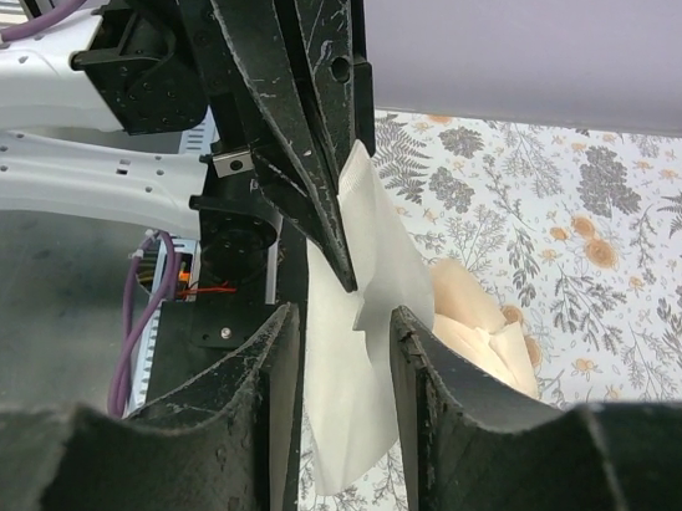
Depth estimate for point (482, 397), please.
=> Point (482, 397) sits about 0.079 metres away.
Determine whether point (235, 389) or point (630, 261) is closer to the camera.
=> I'd say point (235, 389).
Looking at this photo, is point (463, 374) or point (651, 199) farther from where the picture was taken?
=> Point (651, 199), I'd say.
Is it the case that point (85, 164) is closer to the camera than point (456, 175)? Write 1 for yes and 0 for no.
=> 1
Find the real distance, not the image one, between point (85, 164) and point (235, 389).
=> Around 0.368 metres.
